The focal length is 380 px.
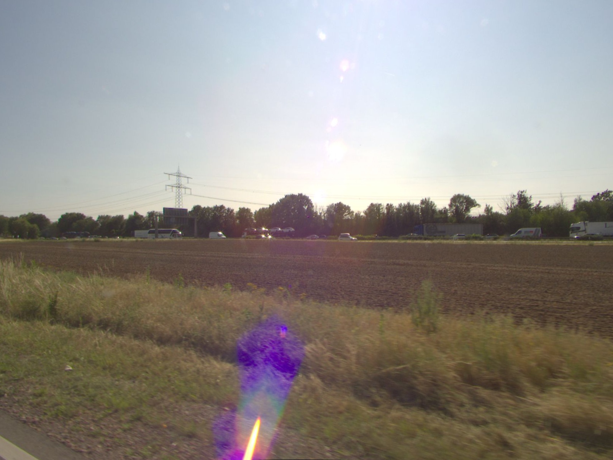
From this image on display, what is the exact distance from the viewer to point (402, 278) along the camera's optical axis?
15.4 meters

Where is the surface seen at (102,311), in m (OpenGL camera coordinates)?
(-3.87, -1.49, -7.04)

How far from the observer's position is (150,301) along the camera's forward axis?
7.41 meters

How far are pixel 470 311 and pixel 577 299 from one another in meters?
4.52

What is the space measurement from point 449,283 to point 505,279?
3.50 m

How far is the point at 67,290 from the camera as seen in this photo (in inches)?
347

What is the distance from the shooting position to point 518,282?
1481cm

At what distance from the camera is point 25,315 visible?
7.67m

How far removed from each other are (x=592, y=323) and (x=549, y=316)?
820 millimetres

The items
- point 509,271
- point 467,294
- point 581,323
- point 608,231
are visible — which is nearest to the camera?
point 581,323

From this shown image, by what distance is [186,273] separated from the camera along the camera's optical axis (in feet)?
52.9

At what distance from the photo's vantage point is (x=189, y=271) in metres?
17.1

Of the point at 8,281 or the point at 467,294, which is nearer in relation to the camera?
the point at 8,281

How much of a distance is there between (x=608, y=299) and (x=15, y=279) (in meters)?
15.9

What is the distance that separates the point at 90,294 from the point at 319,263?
16.8 meters

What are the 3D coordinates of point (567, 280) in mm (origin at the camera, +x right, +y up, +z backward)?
(11042, -2052, -16128)

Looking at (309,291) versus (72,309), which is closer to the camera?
(72,309)

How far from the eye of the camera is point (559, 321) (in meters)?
8.17

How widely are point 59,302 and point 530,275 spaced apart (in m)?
18.5

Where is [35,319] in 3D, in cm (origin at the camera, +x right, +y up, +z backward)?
(-499, -159, -679)

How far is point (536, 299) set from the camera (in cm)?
1069

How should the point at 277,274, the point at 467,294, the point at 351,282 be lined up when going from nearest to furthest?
the point at 467,294, the point at 351,282, the point at 277,274

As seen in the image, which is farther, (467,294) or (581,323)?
(467,294)
